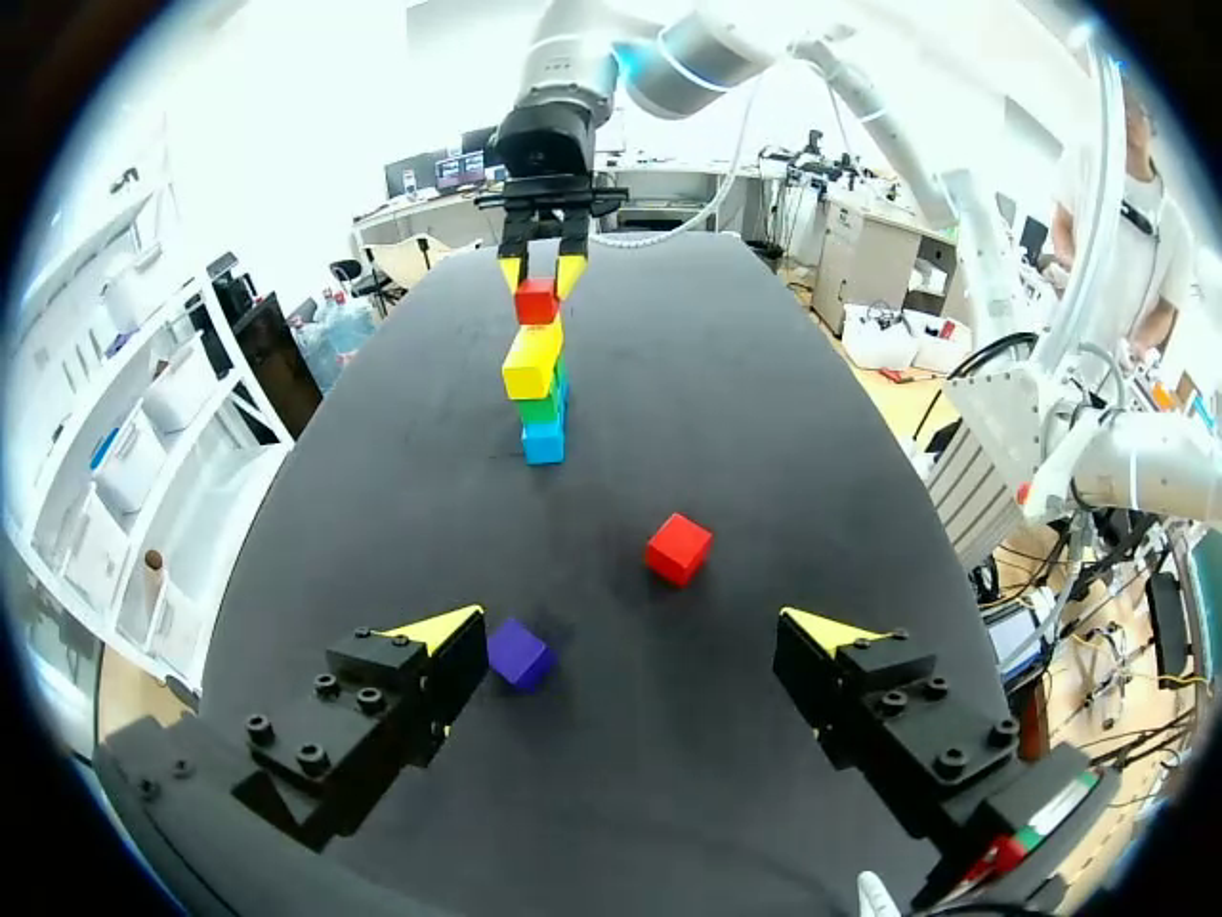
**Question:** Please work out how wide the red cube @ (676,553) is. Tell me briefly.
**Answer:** 0.033m

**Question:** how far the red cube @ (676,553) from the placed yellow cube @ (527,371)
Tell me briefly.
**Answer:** Somewhere around 0.166m.

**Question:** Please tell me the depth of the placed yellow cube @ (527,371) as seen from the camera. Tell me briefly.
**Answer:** Roughly 0.284m.

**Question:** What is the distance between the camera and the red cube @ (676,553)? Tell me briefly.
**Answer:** Roughly 0.246m from the viewpoint.

